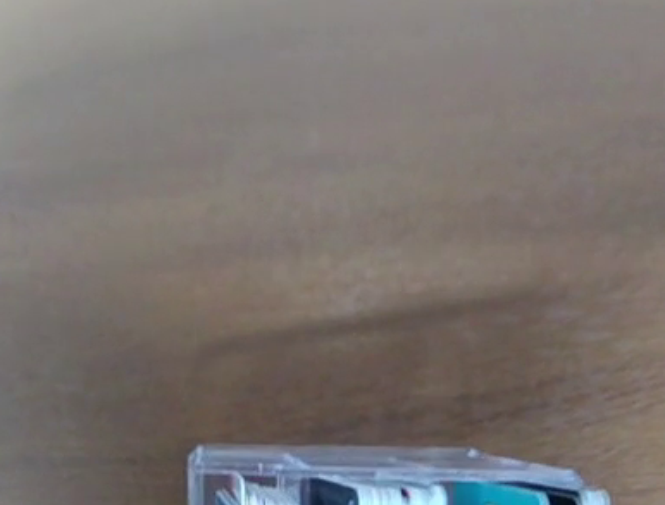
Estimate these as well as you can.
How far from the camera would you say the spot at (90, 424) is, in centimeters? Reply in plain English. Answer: Relative to the camera, the spot at (90, 424) sits at a depth of 24.6 cm.
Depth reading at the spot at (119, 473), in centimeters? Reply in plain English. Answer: The spot at (119, 473) has a depth from the camera of 24.0 cm.
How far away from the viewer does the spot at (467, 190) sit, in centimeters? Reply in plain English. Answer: The z-distance from the camera to the spot at (467, 190) is 24.0 cm.
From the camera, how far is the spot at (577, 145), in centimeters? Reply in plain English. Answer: The picture puts the spot at (577, 145) at a depth of 23.7 cm.
